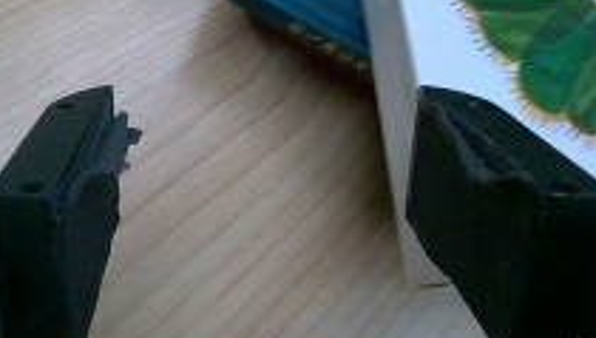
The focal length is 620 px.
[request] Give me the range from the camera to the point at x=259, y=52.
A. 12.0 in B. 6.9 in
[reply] B
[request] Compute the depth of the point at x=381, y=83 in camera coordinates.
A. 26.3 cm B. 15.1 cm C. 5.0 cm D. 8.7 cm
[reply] B
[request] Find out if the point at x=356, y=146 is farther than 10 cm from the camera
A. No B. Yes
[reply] B
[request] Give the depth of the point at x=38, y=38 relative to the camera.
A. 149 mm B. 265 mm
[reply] A
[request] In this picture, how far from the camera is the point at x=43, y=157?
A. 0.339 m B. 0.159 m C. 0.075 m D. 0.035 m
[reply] C
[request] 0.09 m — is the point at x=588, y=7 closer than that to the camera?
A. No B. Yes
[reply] A
